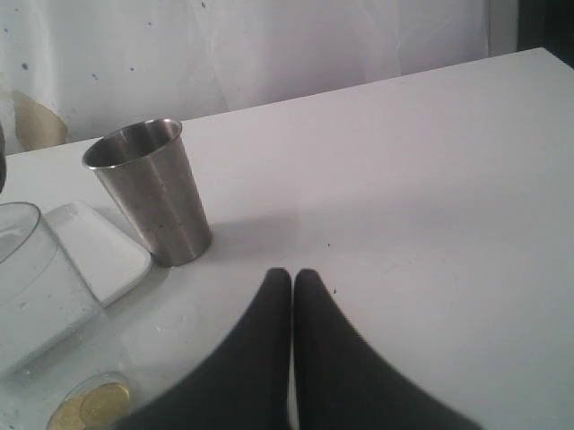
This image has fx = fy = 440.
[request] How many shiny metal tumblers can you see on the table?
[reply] I can see one metal tumbler.
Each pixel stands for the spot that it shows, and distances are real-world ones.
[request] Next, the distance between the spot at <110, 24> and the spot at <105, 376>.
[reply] Around 73.6 cm.
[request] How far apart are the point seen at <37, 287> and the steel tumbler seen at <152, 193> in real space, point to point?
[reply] Around 17.3 cm.
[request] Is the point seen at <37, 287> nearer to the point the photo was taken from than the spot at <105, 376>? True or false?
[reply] True.
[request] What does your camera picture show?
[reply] It shows a pale tabletop with a metal tumbler, a clear container and a flat white item on the left, and a dark gripper at the bottom.
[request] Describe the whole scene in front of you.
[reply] I'm looking at a pale, mostly bare tabletop with a metal tumbler standing towards the left. Beside it are a flat white item and a clear, see-through container with something round and golden at its base. A dark gripper reaches in from the bottom of the view, and there is a light-coloured surface behind the table.
